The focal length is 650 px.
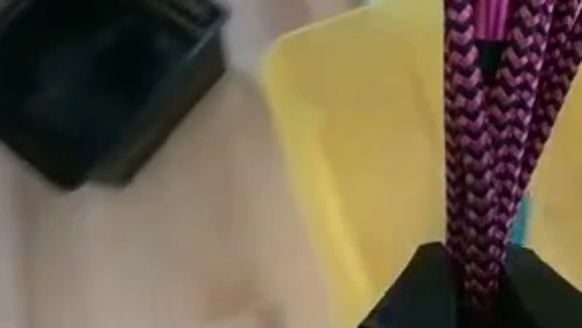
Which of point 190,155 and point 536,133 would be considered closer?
point 536,133

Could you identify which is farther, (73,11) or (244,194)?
(73,11)

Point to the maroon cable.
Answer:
[516,33]

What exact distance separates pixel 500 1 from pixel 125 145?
0.848ft

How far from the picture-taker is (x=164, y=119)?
336mm

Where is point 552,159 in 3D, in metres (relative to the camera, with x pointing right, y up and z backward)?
(0.127, 0.002, -0.302)

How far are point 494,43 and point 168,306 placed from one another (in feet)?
0.876

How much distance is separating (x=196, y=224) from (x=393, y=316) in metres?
0.265

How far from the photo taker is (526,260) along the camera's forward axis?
94mm

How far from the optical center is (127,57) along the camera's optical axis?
37.5cm

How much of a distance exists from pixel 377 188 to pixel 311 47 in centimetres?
7.9

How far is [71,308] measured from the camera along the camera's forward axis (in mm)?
337

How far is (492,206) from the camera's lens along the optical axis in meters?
0.088

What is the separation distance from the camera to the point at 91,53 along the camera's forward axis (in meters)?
0.381

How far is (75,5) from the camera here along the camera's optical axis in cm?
39.3

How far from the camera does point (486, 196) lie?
0.087 metres

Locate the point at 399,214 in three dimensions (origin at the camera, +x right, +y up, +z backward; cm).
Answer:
(5.3, -2.4, -31.3)

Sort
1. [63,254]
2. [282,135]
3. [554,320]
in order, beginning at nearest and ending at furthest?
1. [554,320]
2. [282,135]
3. [63,254]
